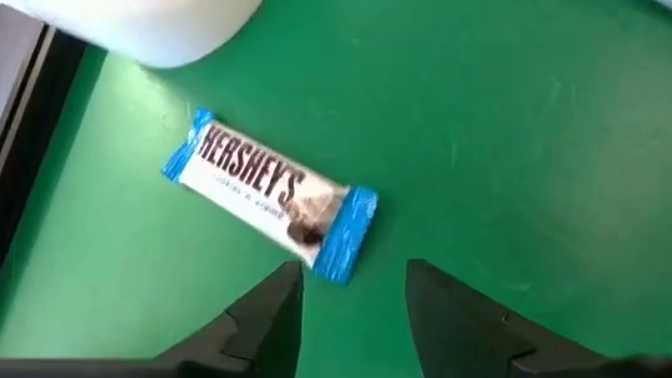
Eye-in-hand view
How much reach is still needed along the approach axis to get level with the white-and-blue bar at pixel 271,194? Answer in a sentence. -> Projected onto the approach axis, the distance from the fingertips to the white-and-blue bar at pixel 271,194 comes to 4.5 centimetres.
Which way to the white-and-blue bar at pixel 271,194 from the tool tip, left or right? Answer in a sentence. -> The white-and-blue bar at pixel 271,194 is positioned to the gripper's left.
